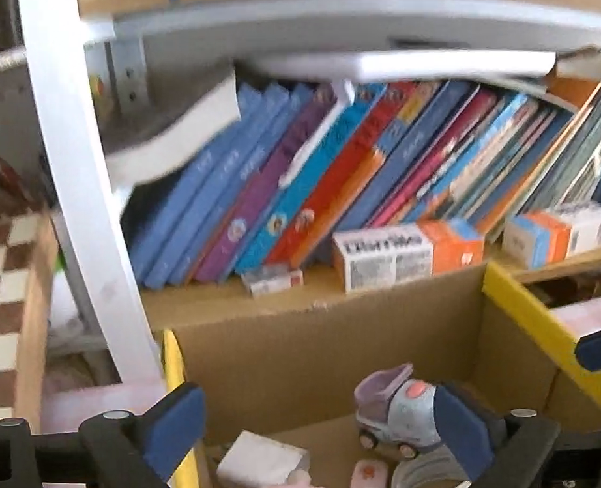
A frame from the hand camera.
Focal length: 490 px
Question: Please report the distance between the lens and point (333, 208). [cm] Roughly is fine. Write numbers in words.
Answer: Forty-seven centimetres.

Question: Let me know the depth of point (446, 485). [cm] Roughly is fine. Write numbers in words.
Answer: Thirty centimetres.

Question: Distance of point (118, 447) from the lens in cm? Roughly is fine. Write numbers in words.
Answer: Eight centimetres.

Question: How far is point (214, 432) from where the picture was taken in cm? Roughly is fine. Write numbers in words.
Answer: Thirty-four centimetres.

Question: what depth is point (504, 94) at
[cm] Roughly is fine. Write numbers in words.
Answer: Forty-five centimetres.

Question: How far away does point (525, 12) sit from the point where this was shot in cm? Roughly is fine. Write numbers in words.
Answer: Forty-five centimetres.

